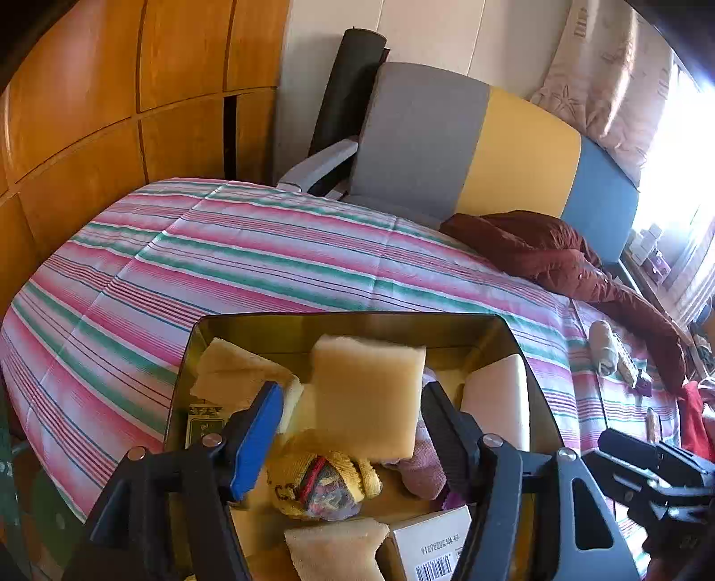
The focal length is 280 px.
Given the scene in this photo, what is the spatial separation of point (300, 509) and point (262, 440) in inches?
2.54

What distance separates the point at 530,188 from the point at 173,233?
38.66 inches

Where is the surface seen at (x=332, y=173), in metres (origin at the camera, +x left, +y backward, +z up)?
(0.070, -0.916, 0.508)

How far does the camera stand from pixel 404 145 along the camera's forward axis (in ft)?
2.51

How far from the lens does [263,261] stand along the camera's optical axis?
12.44 inches

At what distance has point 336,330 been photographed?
22.5cm

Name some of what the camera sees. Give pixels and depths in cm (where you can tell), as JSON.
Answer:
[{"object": "pale yellow square sponge", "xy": [369, 396]}, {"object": "gold-coloured metal tray", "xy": [340, 321], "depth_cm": 21.8}]

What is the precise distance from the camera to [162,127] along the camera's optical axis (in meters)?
0.51

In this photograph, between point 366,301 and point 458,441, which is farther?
point 366,301

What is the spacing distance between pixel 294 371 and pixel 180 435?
0.11 m

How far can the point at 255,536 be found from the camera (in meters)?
0.13

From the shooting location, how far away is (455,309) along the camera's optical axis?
30.6cm

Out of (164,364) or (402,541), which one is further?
(164,364)

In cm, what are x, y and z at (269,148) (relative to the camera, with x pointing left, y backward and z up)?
(38.9, -110.2, 78.2)

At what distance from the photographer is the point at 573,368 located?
284 mm

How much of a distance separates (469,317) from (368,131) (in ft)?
2.67

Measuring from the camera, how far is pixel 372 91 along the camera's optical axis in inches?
27.65

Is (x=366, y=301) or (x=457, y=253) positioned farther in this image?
(x=457, y=253)
